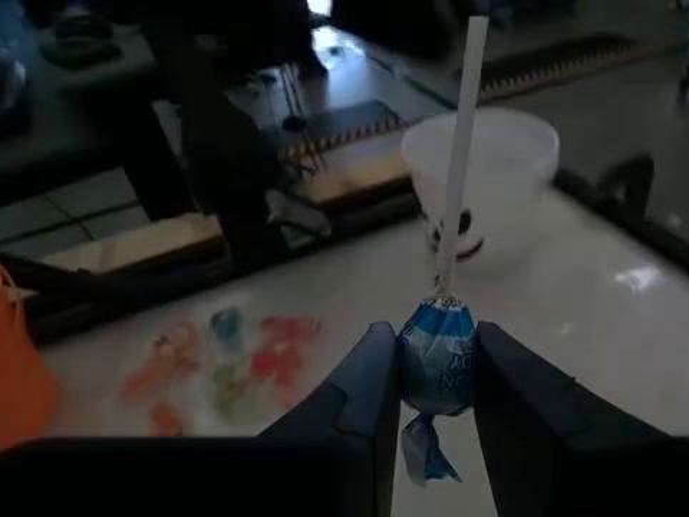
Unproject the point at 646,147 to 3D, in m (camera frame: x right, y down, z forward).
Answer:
(1.473, -0.544, 2.131)

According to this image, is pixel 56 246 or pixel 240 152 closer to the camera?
pixel 240 152

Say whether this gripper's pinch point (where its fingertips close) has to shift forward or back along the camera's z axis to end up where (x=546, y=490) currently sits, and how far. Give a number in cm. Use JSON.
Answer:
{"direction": "back", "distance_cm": 4.4}

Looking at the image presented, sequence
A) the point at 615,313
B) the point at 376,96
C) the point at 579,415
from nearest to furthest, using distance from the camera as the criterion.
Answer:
the point at 579,415 → the point at 615,313 → the point at 376,96

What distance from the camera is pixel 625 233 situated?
1.531 ft

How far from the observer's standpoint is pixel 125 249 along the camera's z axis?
0.60 m

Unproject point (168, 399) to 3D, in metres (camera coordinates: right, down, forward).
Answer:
(-0.143, 0.116, 0.398)

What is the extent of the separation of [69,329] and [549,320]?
462 mm

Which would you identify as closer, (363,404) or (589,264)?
(363,404)

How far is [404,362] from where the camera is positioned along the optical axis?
0.10 m

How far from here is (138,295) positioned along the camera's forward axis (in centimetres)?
49.6

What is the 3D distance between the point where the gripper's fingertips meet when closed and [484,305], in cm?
34.0

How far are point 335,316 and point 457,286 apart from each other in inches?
4.84

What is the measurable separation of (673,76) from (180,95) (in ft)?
10.92

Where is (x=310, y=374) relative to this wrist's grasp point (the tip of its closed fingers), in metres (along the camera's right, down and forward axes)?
(-0.050, 0.079, 0.295)

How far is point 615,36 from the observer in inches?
137.57

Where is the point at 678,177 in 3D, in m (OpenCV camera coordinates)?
(1.460, -0.356, 1.894)

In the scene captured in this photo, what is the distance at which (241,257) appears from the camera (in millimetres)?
518

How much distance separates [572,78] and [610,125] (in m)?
0.78

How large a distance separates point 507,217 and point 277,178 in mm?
231

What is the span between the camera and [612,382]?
34.0 centimetres

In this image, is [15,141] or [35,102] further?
[35,102]

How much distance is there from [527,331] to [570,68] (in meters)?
3.33

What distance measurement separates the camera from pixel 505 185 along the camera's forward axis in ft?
1.27

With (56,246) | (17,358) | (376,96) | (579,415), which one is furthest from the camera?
(376,96)

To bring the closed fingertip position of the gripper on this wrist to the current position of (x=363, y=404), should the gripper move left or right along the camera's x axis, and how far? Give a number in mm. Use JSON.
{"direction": "left", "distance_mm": 19}

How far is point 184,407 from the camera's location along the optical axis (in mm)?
389
